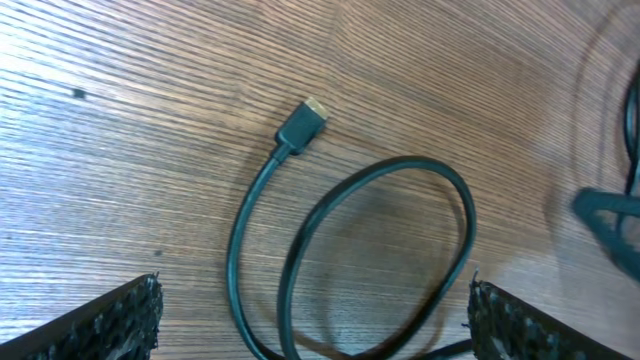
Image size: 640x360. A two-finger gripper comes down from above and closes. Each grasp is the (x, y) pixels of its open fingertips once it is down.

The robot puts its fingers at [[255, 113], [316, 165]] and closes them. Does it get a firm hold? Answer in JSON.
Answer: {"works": true}

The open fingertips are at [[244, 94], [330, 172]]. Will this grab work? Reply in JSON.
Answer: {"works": true}

